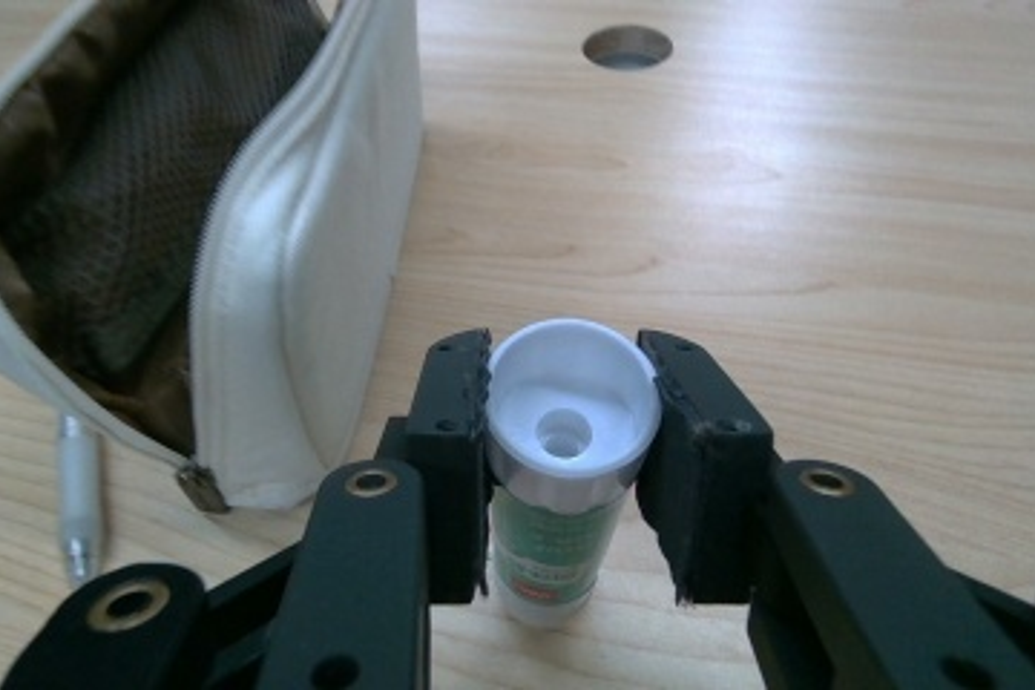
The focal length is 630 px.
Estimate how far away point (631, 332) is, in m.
0.23
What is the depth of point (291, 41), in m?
0.25
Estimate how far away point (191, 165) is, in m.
0.19
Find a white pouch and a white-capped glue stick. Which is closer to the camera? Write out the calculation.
White pouch: pixel (251, 355), depth ≈ 13.7 cm
White-capped glue stick: pixel (573, 403), depth ≈ 9.4 cm
Compare the depths: 9.4 < 13.7
Closer to the camera: white-capped glue stick
